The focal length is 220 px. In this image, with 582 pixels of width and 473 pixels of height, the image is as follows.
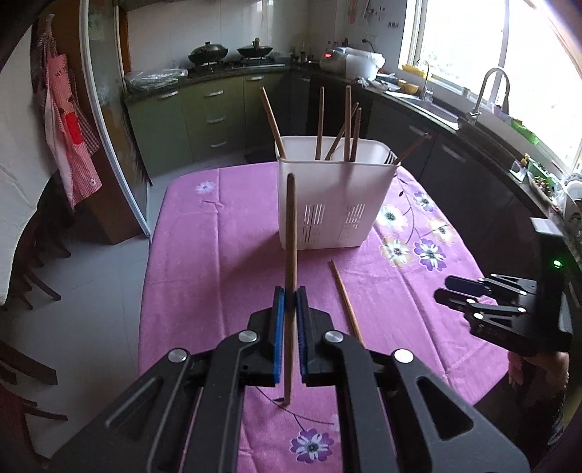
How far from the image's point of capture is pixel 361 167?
0.752ft

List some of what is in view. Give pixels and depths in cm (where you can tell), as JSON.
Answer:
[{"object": "wooden chopstick", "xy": [290, 233]}, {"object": "pink flowered tablecloth", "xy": [204, 255], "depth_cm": 33.2}, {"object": "white utensil holder", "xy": [331, 204], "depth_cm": 27.1}]

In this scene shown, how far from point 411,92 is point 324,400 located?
155.0cm

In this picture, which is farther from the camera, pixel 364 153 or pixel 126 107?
pixel 126 107

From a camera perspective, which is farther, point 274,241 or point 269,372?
point 274,241

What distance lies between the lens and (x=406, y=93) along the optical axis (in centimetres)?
103.2

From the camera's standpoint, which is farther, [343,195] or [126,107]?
[126,107]

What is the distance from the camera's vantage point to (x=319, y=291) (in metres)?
0.301

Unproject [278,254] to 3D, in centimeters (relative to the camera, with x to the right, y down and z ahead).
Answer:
(-1.6, 2.3, 33.9)

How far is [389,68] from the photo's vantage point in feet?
3.938

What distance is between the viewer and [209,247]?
34.2cm

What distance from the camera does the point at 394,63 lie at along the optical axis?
1.141 metres

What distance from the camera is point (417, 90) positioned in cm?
103.0

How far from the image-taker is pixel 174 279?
301 millimetres

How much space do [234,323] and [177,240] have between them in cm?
18.0

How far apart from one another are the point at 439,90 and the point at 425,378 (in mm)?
1650

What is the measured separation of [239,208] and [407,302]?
32.7 cm

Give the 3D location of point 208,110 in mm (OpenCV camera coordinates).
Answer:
(-604, -968, 1408)
